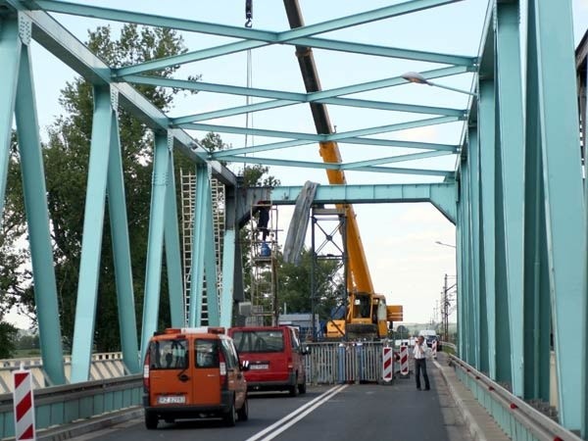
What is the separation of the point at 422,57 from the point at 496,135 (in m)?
5.47

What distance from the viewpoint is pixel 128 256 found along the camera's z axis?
2498 centimetres

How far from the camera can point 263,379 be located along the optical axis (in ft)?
102

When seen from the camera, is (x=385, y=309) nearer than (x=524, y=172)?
No

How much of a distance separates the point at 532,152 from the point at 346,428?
834 centimetres

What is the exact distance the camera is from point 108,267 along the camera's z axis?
209 feet

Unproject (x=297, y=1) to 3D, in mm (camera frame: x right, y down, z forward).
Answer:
(90, -5757, 32406)

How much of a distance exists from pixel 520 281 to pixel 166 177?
571 inches

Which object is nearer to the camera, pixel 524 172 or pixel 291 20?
pixel 524 172

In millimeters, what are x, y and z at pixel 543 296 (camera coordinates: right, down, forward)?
(2614, 796, 12922)

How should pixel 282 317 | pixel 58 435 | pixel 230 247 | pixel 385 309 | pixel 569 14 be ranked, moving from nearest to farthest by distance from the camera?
1. pixel 569 14
2. pixel 58 435
3. pixel 230 247
4. pixel 385 309
5. pixel 282 317

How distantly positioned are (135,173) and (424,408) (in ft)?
134

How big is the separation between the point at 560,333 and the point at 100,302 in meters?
54.1

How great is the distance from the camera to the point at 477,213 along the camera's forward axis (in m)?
25.4

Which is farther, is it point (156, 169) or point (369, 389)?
point (369, 389)

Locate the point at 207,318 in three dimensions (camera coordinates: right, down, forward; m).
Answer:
(-2.69, 3.06, 38.25)

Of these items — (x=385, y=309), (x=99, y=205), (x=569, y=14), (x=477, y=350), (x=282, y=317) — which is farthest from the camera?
(x=282, y=317)

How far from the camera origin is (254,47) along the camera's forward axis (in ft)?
76.5

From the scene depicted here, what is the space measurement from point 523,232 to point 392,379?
26.0 m

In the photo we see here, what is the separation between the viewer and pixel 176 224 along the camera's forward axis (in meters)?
30.6

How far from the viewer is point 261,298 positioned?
161 ft

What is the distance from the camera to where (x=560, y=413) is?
35.4 ft

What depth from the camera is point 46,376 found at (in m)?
19.9
